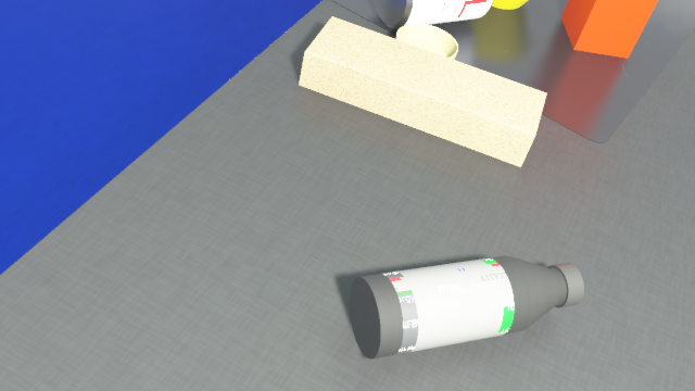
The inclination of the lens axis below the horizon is 43°.
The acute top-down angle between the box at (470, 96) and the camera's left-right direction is 19°.
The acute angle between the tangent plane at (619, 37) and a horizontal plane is 90°.
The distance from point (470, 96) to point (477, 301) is 23.7 cm.
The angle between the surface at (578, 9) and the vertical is 0°.
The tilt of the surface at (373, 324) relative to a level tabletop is 90°.
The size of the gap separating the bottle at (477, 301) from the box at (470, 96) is 13.6 cm.
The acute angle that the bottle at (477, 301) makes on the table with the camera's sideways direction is 19°.
